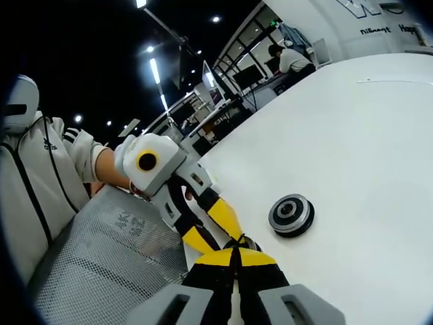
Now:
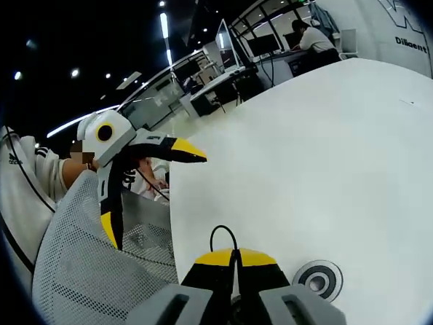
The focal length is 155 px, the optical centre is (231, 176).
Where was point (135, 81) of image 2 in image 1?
[135, 128]
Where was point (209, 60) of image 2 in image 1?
[202, 101]
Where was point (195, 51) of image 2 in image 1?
[187, 93]
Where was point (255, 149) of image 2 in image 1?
[243, 157]
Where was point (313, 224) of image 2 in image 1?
[285, 183]
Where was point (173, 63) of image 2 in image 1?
[169, 108]
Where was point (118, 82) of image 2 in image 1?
[119, 130]
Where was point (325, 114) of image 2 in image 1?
[294, 117]
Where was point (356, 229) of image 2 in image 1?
[319, 175]
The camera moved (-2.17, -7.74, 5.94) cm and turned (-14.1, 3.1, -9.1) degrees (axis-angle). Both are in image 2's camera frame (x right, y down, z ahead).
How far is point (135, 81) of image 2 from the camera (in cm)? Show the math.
In image 1: (135, 128)
Lens distortion: too large to triangulate
Estimated depth ≈ 362.7 cm
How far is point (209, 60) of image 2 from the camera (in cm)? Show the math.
In image 1: (202, 101)
Lens distortion: too large to triangulate
Estimated depth ≈ 400.8 cm
